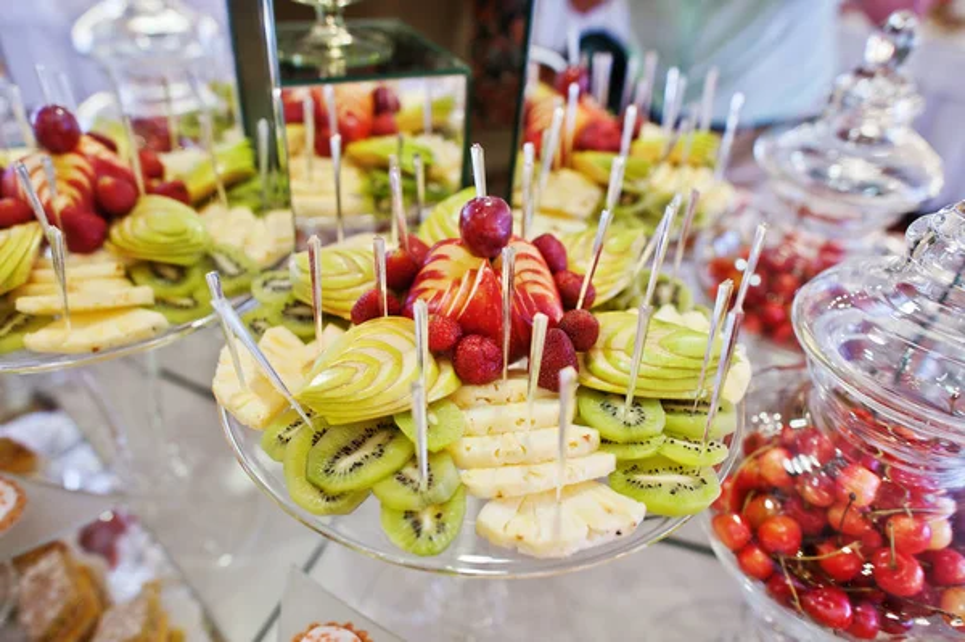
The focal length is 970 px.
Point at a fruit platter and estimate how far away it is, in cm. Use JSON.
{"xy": [483, 398], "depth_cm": 50.5}
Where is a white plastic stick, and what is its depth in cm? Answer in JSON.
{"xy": [507, 301], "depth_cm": 48.2}
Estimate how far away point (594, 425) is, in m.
0.504
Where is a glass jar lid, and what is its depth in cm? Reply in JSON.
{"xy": [861, 137], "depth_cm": 79.8}
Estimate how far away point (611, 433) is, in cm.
49.6
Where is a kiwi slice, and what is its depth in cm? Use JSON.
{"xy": [666, 485], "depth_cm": 49.0}
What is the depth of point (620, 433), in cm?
49.6
